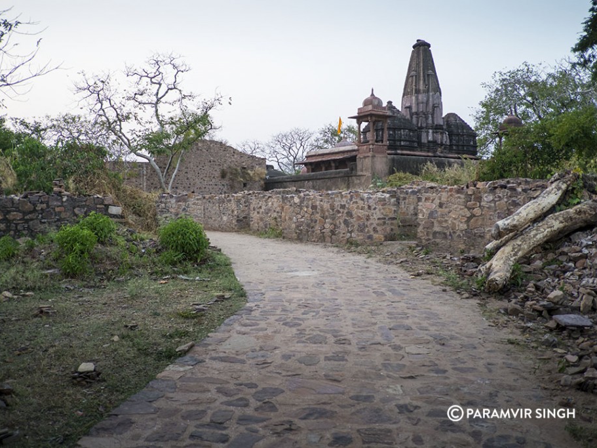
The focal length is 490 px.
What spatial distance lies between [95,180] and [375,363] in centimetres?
1129

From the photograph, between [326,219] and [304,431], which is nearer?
[304,431]

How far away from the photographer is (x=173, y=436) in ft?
8.43

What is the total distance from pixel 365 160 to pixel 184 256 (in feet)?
44.3

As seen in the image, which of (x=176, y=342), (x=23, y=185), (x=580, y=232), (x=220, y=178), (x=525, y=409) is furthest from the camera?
(x=220, y=178)

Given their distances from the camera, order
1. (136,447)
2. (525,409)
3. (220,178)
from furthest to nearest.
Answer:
1. (220,178)
2. (525,409)
3. (136,447)

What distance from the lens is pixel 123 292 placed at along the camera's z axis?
6051mm

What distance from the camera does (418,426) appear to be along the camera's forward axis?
268cm

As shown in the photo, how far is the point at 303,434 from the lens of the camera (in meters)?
2.60

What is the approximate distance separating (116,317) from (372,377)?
274cm

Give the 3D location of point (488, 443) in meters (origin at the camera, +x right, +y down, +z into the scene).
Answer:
(0.97, 1.13, 2.51)

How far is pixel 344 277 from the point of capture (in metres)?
7.24

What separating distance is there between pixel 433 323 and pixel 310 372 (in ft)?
5.75

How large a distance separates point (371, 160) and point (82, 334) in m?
16.9

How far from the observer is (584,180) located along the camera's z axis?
719 cm

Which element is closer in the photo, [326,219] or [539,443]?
[539,443]

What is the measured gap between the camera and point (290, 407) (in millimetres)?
2920

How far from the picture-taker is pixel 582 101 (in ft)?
102

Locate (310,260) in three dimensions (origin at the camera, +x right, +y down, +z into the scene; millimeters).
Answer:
(221, 674, 9129)

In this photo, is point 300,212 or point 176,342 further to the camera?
point 300,212

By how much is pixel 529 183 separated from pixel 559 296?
390 centimetres

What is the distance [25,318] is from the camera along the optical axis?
15.7 ft

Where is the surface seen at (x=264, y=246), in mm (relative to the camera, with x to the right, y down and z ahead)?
(-814, 532, 11631)
